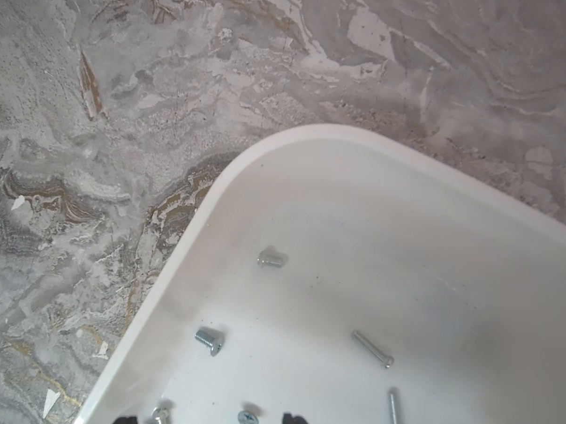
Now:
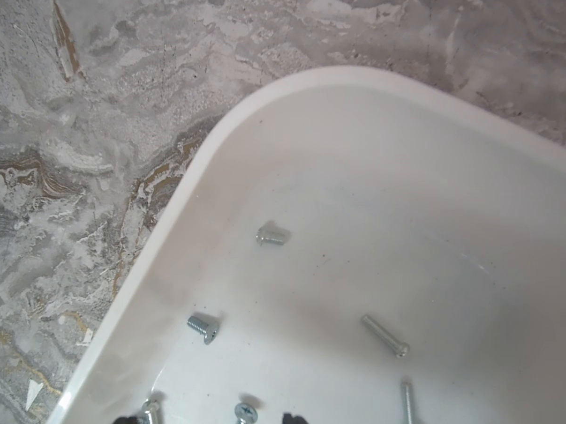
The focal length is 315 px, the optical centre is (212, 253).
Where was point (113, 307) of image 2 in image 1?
[136, 318]
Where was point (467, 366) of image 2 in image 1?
[445, 377]
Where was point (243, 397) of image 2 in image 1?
[245, 405]
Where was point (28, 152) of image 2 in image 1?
[54, 182]
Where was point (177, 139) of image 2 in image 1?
[188, 172]
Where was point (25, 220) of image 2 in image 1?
[48, 242]
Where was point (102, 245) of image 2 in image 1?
[119, 265]
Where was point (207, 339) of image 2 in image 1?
[213, 352]
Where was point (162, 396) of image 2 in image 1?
[170, 404]
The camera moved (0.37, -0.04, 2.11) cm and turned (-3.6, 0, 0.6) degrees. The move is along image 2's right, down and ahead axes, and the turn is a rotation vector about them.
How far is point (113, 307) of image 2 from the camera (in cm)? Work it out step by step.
Match in image 1: (136, 318)
Lens distortion: small
With the camera's turn undone = (136, 318) rotated by (3.6, 0, -0.6) degrees = (137, 298)
Disparity in x = 137 − 113 = 24 px
Pixels from centre = 137 − 212 = -75 px
Depth = (focal length × move right − pixels from centre × move ahead) / disparity = (315 × 0.37 − (-75) × 2.11) / 24 = (116.55 − (-158.25)) / 24 = 274.8 / 24 = 11.5 cm
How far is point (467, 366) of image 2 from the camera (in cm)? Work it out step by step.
Match in image 1: (445, 377)
Lens distortion: small, but non-square pixels can throw off triangulation
Depth ≈ 14.5 cm
